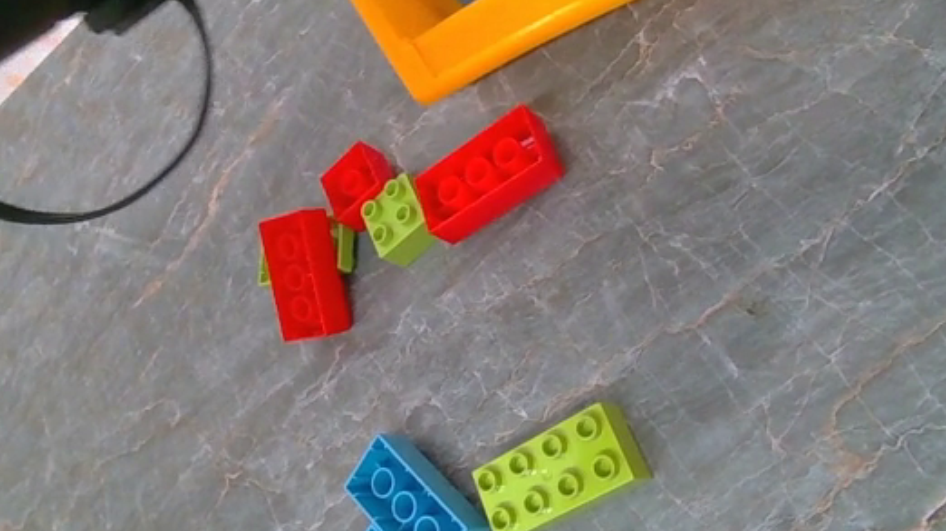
Tell me whether the blue brick at 434,528 is left or right of the lime green brick at 582,459 in the image.
left
The lime green brick at 582,459 stays where it is. Does the orange bin at 441,44 need to move up or down in the image to get there?
down
the spot where the orange bin at 441,44 is: what camera-relative move (left/right, up/down, forward/back) gets the blue brick at 434,528 there?
right by 0.2 cm; up by 21.3 cm; forward by 1.2 cm
Is a finger opening of 6.3 cm too small for the lime green brick at 582,459?
nope
